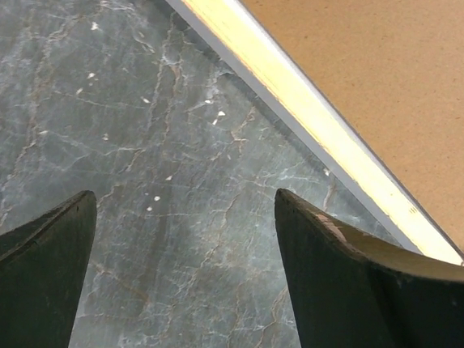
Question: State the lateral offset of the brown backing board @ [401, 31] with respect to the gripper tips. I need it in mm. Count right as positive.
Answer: 124

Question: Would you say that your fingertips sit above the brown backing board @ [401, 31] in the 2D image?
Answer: no

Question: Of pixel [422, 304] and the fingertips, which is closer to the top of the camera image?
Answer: the fingertips

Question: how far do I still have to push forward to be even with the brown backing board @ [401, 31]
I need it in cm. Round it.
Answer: 10

